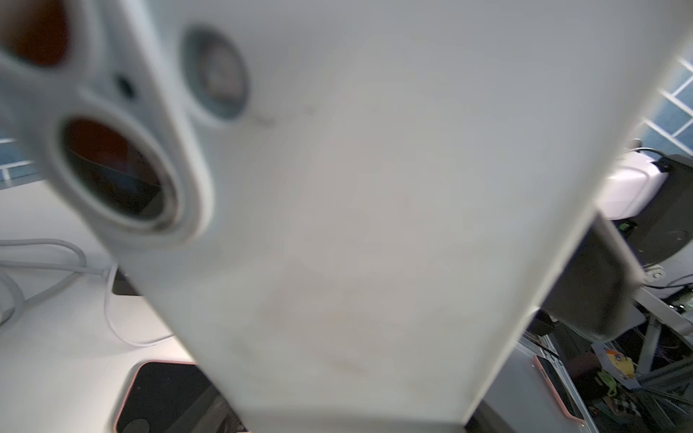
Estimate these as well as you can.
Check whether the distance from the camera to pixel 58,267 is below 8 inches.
No
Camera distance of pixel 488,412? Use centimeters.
About 7.6 centimeters
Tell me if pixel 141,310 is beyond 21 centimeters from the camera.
Yes
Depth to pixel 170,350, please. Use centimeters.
About 30.8 centimeters
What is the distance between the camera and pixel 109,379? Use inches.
About 10.4 inches
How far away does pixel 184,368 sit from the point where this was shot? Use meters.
About 0.297 meters
